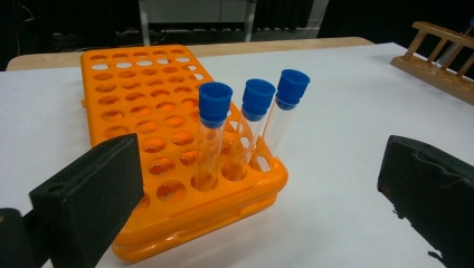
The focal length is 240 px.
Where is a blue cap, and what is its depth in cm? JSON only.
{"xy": [215, 91], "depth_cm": 11.9}
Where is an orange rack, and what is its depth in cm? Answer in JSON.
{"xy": [143, 80], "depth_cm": 24.7}
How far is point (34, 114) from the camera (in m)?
0.259
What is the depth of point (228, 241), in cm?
18.3
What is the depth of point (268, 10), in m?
2.317
